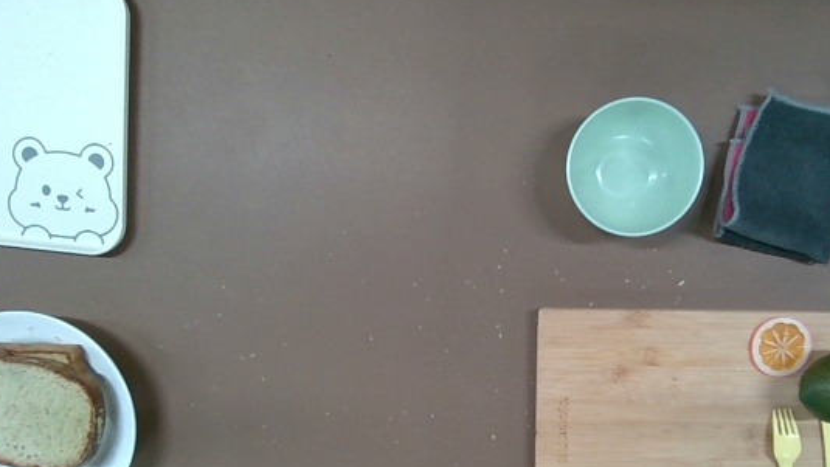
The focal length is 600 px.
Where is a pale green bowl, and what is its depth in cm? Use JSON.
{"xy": [636, 151], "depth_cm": 55.8}
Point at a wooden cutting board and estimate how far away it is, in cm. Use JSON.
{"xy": [653, 405], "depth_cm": 59.0}
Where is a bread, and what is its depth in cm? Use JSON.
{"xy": [41, 397], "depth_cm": 57.8}
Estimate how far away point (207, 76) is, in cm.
58.8
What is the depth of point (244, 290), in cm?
61.4
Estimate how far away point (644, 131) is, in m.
0.54
